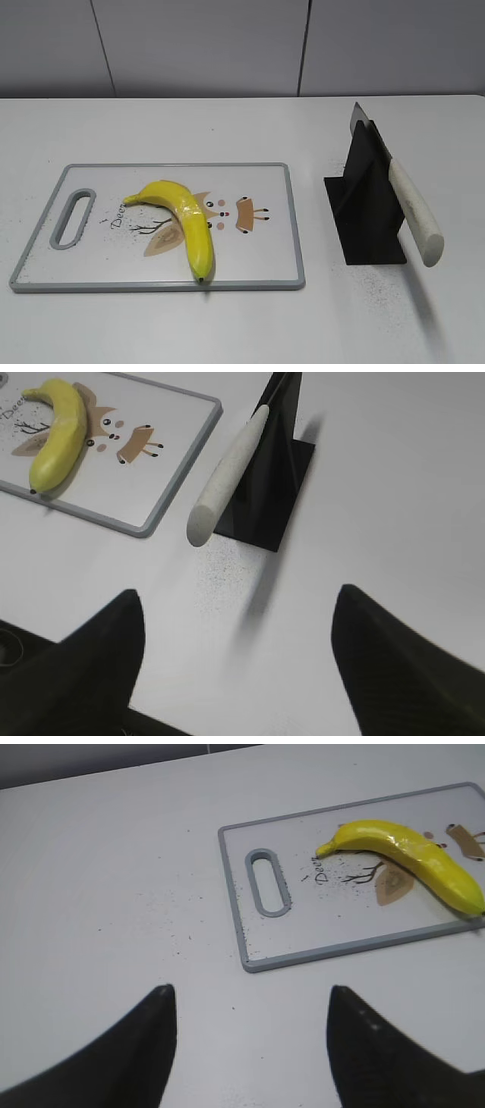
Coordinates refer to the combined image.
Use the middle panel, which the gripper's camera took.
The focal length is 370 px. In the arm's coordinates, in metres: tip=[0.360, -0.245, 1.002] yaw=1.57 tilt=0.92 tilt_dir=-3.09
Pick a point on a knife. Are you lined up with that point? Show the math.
Knife: at (228, 474)
Spot straight below the gripper: (256, 695)
Error right in the image ≈ -0.012 m
Error up in the image ≈ 0.127 m
Image right, in the arm's axes = (cos(yaw), sin(yaw)) = (cos(1.57), sin(1.57)) = (0.001, 1.000)
Image up, in the arm's axes = (-sin(yaw), cos(yaw)) = (-1.000, 0.001)
Move = error right × image right + error up × image up = -0.012 × (0.001, 1.000) + 0.127 × (-1.000, 0.001) = (-0.127, -0.012) m
New position = tip + move = (0.360, -0.245) + (-0.127, -0.012) = (0.233, -0.257) m
Distance to move = √((-0.127)² + (-0.012)²) = 0.128 m
Lined up (within 0.02 m)? 0.128 ≥ 0.02, so no
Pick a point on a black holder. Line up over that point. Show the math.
Black holder: at (276, 485)
Spot straight below the gripper: (256, 695)
Error right in the image ≈ 0.031 m
Error up in the image ≈ 0.216 m
Image right, in the arm's axes = (cos(yaw), sin(yaw)) = (cos(1.57), sin(1.57)) = (0.001, 1.000)
Image up, in the arm's axes = (-sin(yaw), cos(yaw)) = (-1.000, 0.001)
Move = error right × image right + error up × image up = 0.031 × (0.001, 1.000) + 0.216 × (-1.000, 0.001) = (-0.216, 0.031) m
New position = tip + move = (0.360, -0.245) + (-0.216, 0.031) = (0.144, -0.214) m
Distance to move = √((-0.216)² + 0.031²) = 0.218 m
Lined up before moving (within 0.02 m)? 0.218 ≥ 0.02, so no
